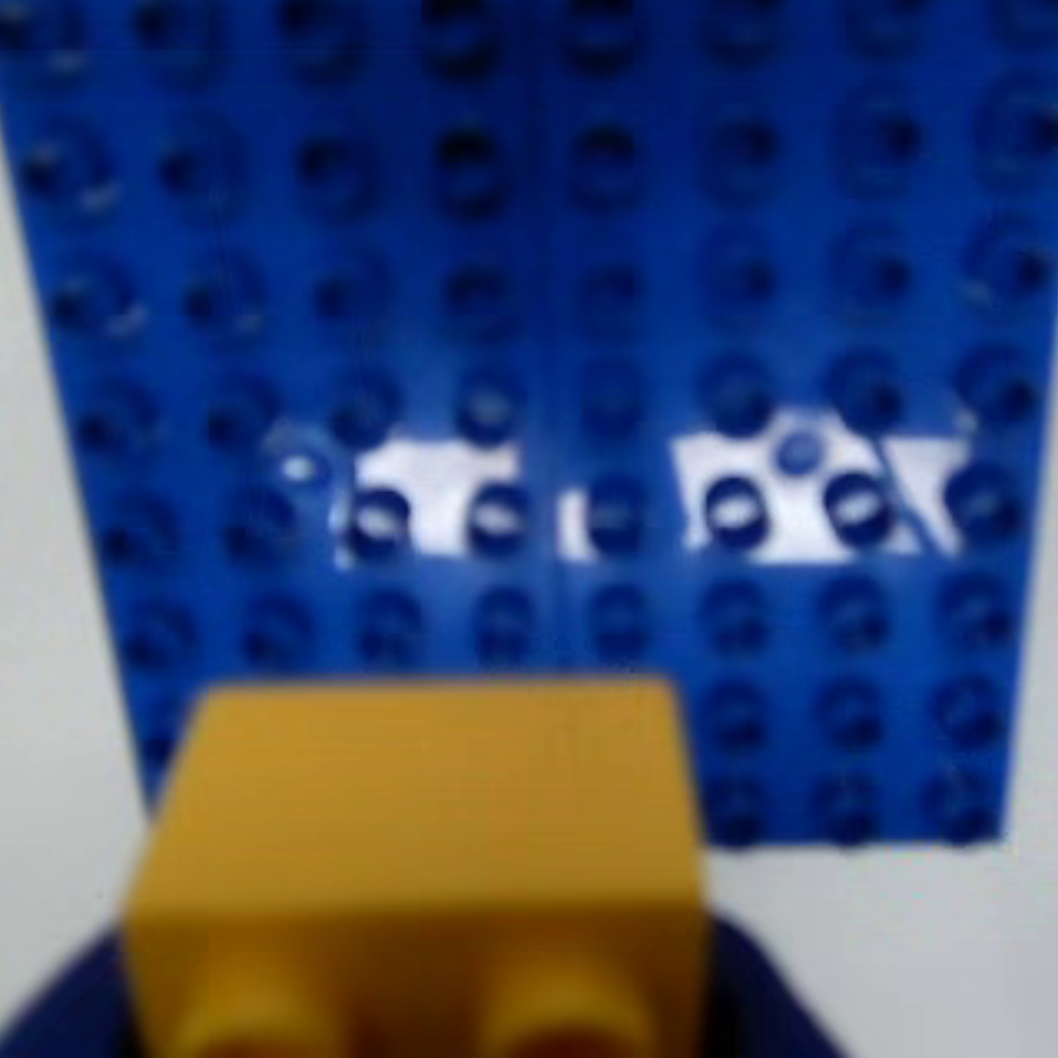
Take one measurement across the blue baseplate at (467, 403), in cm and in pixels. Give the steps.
Physical span ~ 10.0 cm
Edge pixels: (65, 426), (1052, 372)
Span in pixels = sqrt((1052 - 65)**2 + (426 - 372)**2) = 988 px
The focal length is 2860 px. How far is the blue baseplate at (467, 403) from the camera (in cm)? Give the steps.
Depth = focal length * physical span / span in pixels = 2860 * 10.0 / 988 = 28.9 cm
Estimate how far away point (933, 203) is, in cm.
28.7
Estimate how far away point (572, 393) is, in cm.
29.2
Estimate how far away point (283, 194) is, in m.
0.283
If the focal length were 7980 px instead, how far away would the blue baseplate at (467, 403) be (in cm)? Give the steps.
Depth = focal length * physical span / span in pixels = 7980 * 10.0 / 988 = 80.8 cm
